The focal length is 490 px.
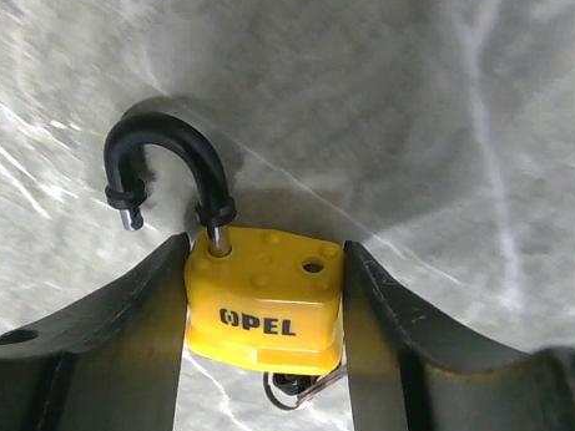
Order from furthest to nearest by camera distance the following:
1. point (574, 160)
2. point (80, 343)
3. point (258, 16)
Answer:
point (574, 160)
point (258, 16)
point (80, 343)

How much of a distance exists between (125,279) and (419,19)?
0.279ft

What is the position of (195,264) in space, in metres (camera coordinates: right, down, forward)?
(-0.025, 0.013, 0.136)

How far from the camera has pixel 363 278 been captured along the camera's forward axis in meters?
0.112

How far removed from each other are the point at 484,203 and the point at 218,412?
0.184 metres

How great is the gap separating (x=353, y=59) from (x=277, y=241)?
0.058 metres

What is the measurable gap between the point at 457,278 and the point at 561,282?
0.113 ft

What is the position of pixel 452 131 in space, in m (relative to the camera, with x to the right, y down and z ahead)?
(0.041, -0.021, 0.121)

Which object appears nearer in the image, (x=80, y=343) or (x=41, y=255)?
(x=80, y=343)

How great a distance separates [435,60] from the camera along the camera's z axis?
108 millimetres

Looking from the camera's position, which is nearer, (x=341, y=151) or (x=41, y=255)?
(x=341, y=151)

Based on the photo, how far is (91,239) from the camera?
16.2cm

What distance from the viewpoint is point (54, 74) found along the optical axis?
11.7cm

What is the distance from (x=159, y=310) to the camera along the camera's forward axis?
0.350ft

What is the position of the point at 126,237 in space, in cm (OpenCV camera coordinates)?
(-5.3, 0.7, 16.0)

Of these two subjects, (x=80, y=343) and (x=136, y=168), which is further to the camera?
(x=136, y=168)

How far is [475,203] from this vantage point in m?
0.139

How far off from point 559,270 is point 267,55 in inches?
4.62

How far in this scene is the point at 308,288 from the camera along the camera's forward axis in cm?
13.3

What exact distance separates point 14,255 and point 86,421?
0.123 meters

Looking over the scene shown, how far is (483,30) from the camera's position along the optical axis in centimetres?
10.2

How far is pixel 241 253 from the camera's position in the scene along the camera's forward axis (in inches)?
5.48

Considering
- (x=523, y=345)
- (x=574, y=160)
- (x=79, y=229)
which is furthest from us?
(x=523, y=345)
